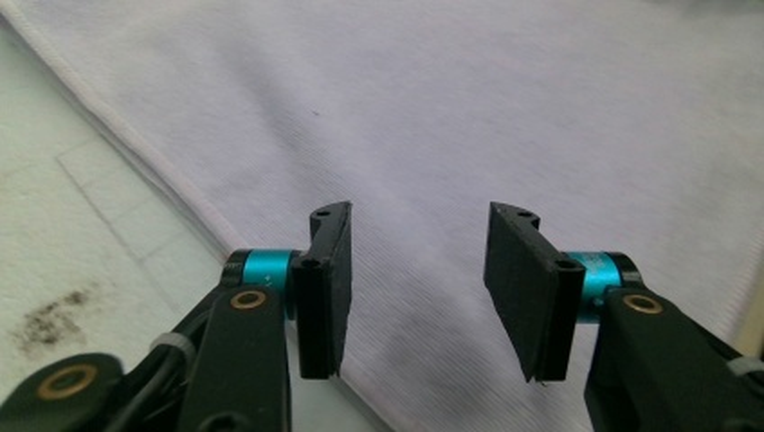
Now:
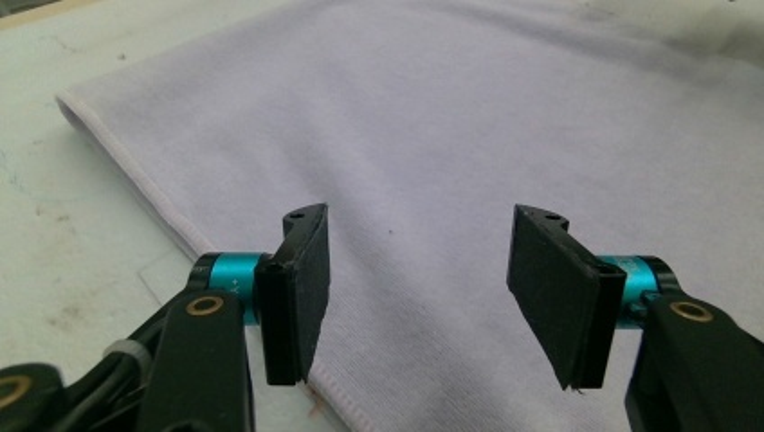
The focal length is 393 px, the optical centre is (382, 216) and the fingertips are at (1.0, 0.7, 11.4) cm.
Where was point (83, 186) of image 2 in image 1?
[2, 79]
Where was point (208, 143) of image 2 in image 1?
[139, 41]
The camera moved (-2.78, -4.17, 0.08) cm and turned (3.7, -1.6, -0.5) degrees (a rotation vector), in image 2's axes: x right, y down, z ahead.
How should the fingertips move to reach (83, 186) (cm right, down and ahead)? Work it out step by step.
In image 1: (2, 79)
Lens distortion: small
Without the rotation = (2, 79) rotated by (-3.7, 1.6, 0.5) degrees = (31, 107)
Disparity in y = 107 - 186 = -79 px
Pixels from centre = 107 - 216 = -109 px
Depth = (focal length * move down - pixels from centre * move ahead) / disparity = (393 * (-4.17) - (-109) * 0.08) / (-79) = (-1638.81 - (-8.72)) / (-79) = -1630.09 / (-79) = 20.6 cm
Right of the camera ≈ -15.9 cm
Down from the camera ≈ -1.6 cm
From the fingertips = (right, down, depth) - fingertips = (-15.9, -1.6, 20.6) - (1.0, 0.7, 11.4) = (-16.9, -2.3, 9.2) cm
Between the fingers? no
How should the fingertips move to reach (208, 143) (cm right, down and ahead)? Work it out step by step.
In image 1: (139, 41)
Lens distortion: small
Without the rotation = (139, 41) rotated by (-3.7, 1.6, 0.5) degrees = (161, 71)
Disparity in y = 71 - 143 = -72 px
Pixels from centre = 71 - 216 = -145 px
Depth = (focal length * move down - pixels from centre * move ahead) / disparity = (393 * (-4.17) - (-145) * 0.08) / (-72) = (-1638.81 - (-11.6)) / (-72) = -1627.21 / (-72) = 22.6 cm
Right of the camera = (x - centre x) * depth / focal length = (208 - 382) * 22.6 / 393 = -10.0 cm
Down from the camera = (y - centre y) * depth / focal length = (143 - 216) * 22.6 / 393 = -4.2 cm
From the fingertips = (right, down, depth) - fingertips = (-10.0, -4.2, 22.6) - (1.0, 0.7, 11.4) = (-11.0, -4.9, 11.2) cm
Between the fingers? no
